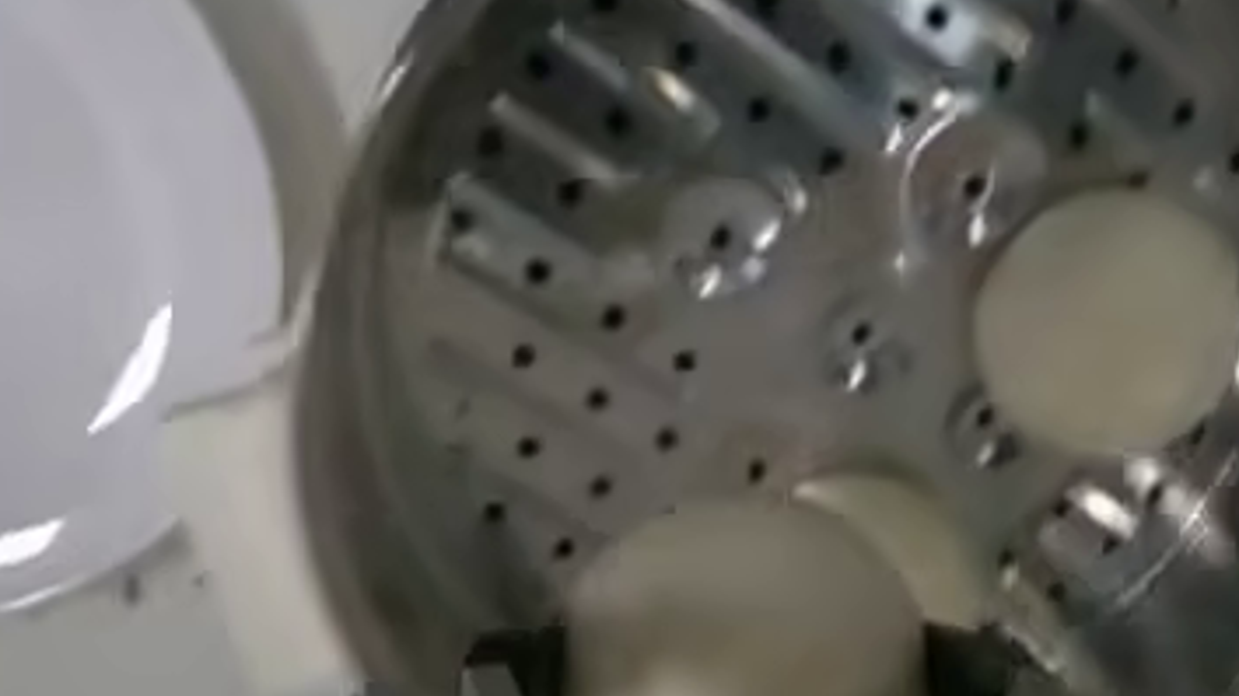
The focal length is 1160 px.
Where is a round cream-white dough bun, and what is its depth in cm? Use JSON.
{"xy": [1114, 306], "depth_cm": 32.2}
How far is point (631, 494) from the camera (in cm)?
34.6
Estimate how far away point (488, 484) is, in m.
0.337
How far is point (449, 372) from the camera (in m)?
0.321
